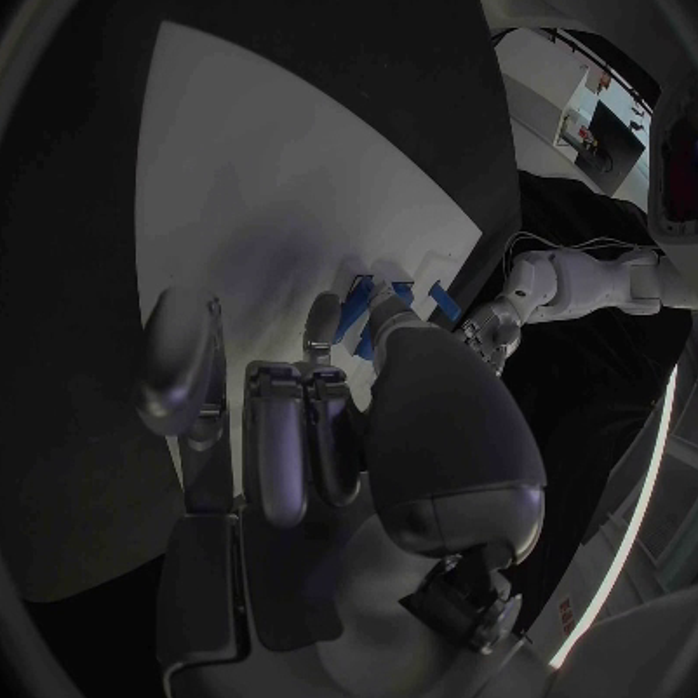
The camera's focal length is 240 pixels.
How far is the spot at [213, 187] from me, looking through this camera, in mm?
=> 76mm
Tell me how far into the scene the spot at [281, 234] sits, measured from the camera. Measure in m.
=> 0.112m
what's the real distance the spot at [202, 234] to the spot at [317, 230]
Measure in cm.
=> 6.4cm
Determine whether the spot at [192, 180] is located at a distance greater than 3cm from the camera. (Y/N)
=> Y
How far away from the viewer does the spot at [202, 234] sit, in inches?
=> 3.3in
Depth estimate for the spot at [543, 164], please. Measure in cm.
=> 95.8cm
